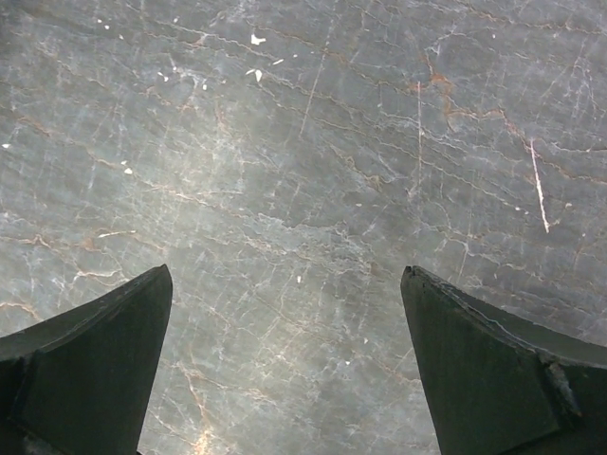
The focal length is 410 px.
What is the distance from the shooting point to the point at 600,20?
0.28 m

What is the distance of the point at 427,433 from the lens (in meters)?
0.34

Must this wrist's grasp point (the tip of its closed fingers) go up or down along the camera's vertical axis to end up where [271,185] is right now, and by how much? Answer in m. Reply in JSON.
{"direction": "up", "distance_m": 0.050}

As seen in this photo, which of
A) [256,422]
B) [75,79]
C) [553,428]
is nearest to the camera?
[553,428]

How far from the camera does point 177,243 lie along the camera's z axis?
0.33 m

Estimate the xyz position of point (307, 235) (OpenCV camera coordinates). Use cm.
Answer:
(0.3, 0.6, 32.0)

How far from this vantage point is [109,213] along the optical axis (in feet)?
1.09

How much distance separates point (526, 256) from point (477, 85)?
0.425 feet

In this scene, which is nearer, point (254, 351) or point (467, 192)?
point (467, 192)

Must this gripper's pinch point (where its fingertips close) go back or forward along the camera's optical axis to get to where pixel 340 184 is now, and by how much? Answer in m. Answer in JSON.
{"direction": "forward", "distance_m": 0.162}

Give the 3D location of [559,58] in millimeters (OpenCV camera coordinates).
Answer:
(174, -116, 284)

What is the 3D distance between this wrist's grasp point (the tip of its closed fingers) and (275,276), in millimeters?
181

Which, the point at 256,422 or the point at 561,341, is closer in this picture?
the point at 561,341

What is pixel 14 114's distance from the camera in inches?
12.88

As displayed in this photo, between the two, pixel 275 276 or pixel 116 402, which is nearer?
pixel 116 402

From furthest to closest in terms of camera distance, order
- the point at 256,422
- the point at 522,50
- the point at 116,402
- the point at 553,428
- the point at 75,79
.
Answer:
the point at 256,422 → the point at 75,79 → the point at 522,50 → the point at 116,402 → the point at 553,428

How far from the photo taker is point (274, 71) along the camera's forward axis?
0.993 feet

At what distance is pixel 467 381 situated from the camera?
97 millimetres

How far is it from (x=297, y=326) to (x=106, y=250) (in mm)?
172

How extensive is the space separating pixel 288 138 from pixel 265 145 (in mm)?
19

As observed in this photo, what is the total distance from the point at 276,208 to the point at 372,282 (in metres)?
0.10

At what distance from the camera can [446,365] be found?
10.9 cm

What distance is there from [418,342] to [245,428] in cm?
27.6

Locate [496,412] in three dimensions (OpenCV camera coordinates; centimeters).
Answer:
(3.9, 3.7, 8.3)

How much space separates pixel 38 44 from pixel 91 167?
104 mm

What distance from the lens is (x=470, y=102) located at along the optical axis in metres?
0.29

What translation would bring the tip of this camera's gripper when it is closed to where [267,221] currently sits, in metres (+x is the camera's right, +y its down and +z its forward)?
(-0.021, -0.022, 0.172)
